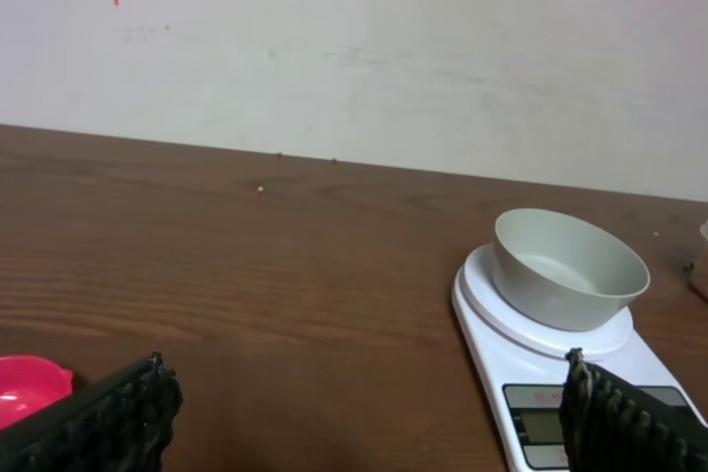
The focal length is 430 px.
Would moving the gripper 3.8 inches in its pointing direction leave it still before the white scale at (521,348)? (yes/no)
yes
Tell me whether the bowl at (570,274) sits left of the fingers. (yes/no)
no
With respect to the gripper, is the white scale located on the left or on the right?
right
